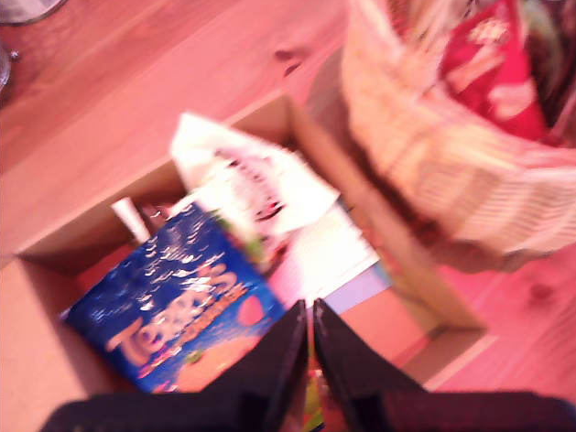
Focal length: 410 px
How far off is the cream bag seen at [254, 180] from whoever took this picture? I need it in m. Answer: 0.261
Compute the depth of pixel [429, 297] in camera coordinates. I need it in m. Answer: 0.277
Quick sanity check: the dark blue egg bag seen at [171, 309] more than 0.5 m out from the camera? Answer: Nope.
